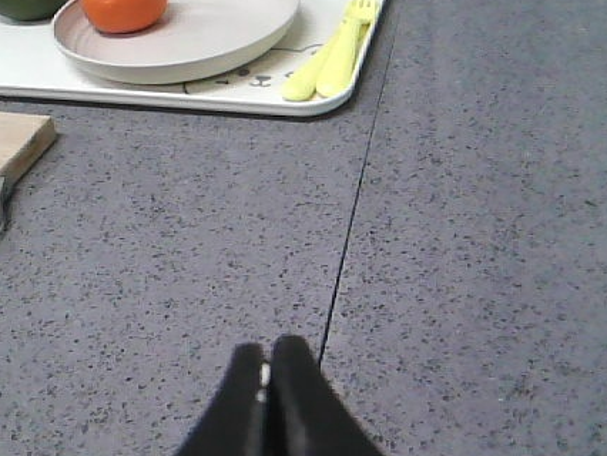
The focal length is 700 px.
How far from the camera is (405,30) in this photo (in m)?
0.569

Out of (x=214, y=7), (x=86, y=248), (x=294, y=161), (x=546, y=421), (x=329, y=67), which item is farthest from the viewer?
(x=214, y=7)

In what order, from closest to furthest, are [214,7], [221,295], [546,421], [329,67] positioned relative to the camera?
[546,421]
[221,295]
[329,67]
[214,7]

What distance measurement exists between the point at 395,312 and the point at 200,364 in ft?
0.311

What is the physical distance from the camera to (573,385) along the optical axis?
0.303m

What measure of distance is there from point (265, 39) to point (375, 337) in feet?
0.889

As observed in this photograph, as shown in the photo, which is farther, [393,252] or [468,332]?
[393,252]

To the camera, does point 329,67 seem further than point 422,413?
Yes

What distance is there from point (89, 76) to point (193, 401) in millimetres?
320

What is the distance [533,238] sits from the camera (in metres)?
0.373

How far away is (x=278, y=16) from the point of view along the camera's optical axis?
57.8cm

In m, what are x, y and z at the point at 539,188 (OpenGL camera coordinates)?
(0.133, 0.022, -0.404)

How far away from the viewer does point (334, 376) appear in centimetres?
31.2

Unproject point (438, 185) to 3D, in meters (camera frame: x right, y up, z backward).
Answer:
(0.078, 0.025, -0.411)

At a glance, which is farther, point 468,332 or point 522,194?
point 522,194

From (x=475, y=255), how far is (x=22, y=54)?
0.410 m

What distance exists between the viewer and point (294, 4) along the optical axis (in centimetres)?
56.4

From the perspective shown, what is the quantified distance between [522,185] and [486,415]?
6.25 inches

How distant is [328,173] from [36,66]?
27.7 centimetres

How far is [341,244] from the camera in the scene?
0.376 m

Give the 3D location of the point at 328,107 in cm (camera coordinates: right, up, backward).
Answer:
(1.7, 8.1, -46.7)

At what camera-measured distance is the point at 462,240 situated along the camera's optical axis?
0.375 m

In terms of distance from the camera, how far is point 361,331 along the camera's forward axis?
33.1 cm
